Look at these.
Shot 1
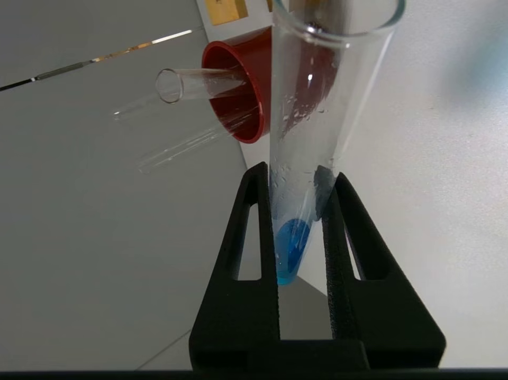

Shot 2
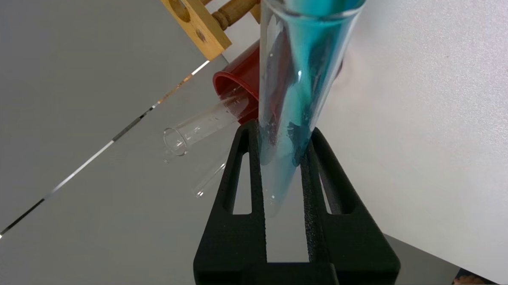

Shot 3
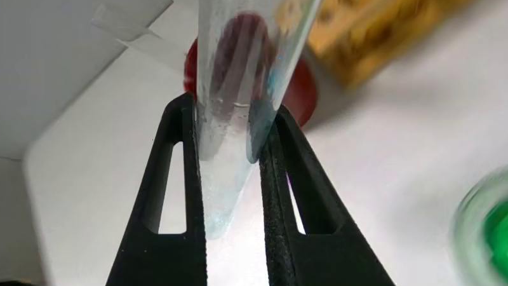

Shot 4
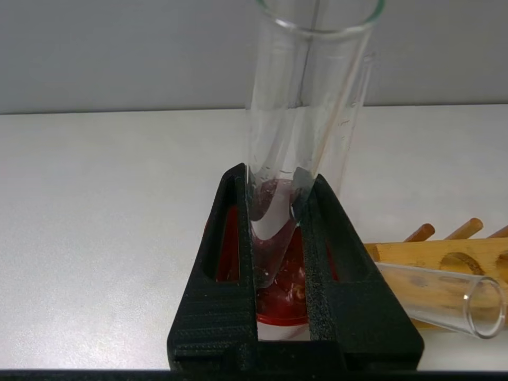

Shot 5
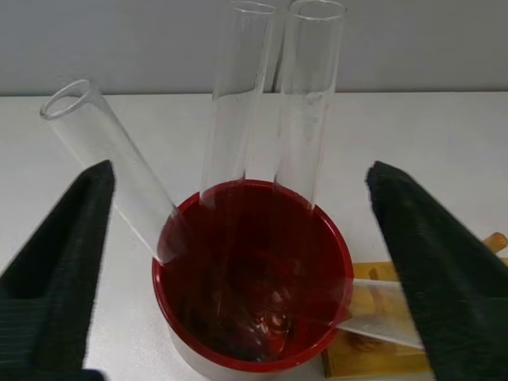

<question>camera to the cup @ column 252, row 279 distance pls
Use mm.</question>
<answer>It's 206 mm away.</answer>
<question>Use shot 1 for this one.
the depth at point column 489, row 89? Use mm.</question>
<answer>195 mm from the camera.</answer>
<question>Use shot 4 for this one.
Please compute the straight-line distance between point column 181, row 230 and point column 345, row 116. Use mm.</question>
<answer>Best guess: 192 mm.</answer>
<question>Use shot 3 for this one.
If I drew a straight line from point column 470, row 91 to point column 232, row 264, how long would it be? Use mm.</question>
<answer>approx 224 mm</answer>
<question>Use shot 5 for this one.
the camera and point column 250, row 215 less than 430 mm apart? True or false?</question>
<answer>True.</answer>
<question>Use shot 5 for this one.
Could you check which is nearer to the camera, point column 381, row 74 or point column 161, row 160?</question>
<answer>Point column 161, row 160 is closer.</answer>
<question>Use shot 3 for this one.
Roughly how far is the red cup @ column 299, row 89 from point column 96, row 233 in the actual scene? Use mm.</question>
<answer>About 281 mm apart.</answer>
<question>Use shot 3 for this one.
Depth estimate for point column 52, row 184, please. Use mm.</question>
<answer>The camera is 492 mm from point column 52, row 184.</answer>
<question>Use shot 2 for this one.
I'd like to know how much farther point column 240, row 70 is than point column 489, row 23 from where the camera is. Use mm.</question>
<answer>65 mm, approximately.</answer>
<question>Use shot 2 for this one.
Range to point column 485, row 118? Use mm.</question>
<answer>Roughly 182 mm from the viewpoint.</answer>
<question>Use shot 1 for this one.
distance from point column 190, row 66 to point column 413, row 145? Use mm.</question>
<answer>Roughly 294 mm.</answer>
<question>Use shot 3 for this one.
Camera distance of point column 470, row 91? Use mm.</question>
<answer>Maybe 305 mm.</answer>
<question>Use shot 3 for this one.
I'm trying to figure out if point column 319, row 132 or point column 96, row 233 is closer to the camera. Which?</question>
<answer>Point column 319, row 132 is closer.</answer>
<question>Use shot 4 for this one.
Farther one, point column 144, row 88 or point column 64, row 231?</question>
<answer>Point column 144, row 88.</answer>
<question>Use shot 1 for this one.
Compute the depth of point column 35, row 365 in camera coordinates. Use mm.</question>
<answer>I'd say 434 mm.</answer>
